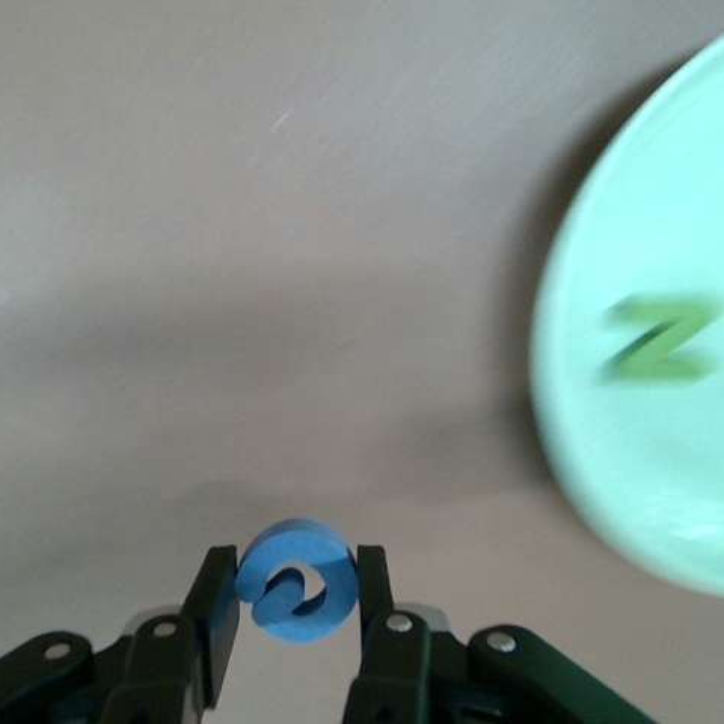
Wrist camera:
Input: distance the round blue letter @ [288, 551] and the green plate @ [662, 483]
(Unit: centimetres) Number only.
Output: 15.4
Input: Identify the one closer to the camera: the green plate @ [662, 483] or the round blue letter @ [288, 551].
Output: round blue letter
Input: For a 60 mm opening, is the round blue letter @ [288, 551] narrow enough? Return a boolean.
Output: True
